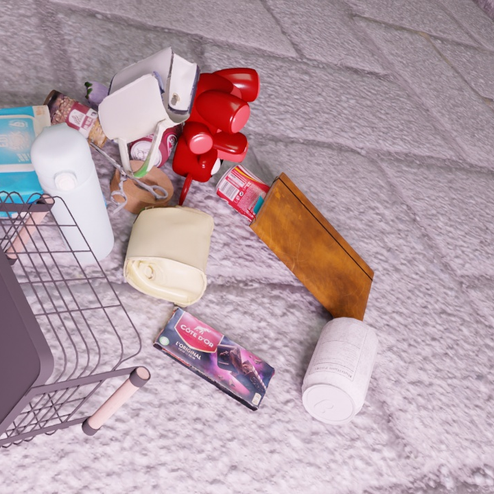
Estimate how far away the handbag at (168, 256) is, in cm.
85.6
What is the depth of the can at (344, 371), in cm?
82.8
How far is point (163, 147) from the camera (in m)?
0.999
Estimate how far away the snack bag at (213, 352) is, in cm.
79.9
